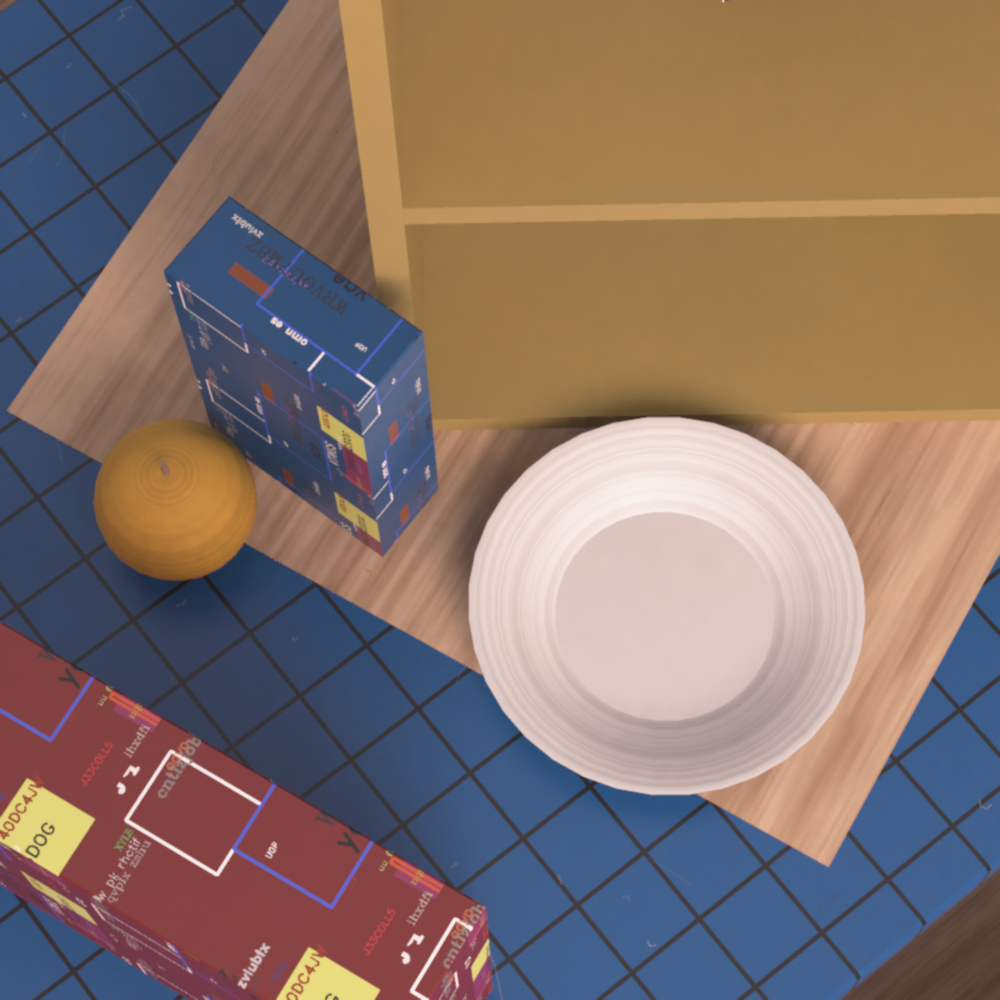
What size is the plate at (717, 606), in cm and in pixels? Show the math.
Actual size: about 15.3 cm
Edges: (469, 606), (864, 606)
Size in pixels = 864 - 469 = 395 px
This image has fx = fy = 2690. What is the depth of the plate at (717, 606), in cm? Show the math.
Depth = focal length * actual size / size in pixels = 2690 * 15.3 / 395 = 104.2 cm
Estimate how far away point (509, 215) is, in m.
0.909
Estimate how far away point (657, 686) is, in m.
1.052
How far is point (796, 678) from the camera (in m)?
1.044
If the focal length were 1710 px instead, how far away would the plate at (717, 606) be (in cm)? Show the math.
Depth = focal length * actual size / size in pixels = 1710 * 15.3 / 395 = 66.2 cm
